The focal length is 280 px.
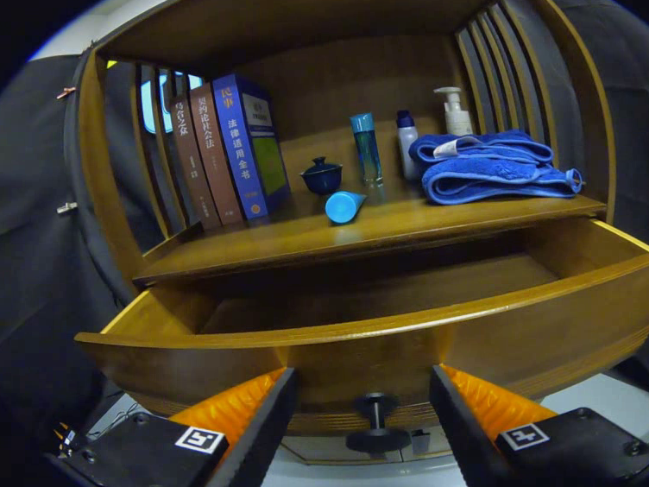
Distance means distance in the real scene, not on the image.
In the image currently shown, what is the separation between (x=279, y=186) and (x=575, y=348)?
0.50 meters

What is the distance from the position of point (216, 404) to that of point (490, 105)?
581mm

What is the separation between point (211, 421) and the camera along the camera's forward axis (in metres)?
0.08

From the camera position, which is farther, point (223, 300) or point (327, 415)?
point (223, 300)

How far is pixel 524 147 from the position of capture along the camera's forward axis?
0.810ft

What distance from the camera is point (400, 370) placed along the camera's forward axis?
5.00 inches

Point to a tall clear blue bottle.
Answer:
(366,148)

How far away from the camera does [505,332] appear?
11.3cm

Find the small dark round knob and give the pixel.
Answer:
(375, 422)

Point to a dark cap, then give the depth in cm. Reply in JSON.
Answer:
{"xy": [405, 120], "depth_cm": 41.5}

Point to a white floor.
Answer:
(356,479)

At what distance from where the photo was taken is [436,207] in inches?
10.80

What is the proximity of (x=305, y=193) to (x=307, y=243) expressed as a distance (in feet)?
0.92

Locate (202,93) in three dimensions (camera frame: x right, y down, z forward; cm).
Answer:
(-20.0, -26.9, 35.3)

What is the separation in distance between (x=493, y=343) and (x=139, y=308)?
320 mm

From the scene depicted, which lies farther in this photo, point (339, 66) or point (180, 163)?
point (339, 66)

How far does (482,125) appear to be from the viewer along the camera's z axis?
439 mm

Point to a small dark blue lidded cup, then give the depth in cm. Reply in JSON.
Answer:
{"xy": [321, 175], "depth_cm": 44.1}

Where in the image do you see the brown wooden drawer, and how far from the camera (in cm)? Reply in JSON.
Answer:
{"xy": [400, 344], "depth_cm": 12.1}

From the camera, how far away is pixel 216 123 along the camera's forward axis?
1.235ft

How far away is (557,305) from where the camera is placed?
0.345ft

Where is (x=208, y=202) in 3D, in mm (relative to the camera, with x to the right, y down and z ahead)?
(-190, -77, 429)

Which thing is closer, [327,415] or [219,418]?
[219,418]
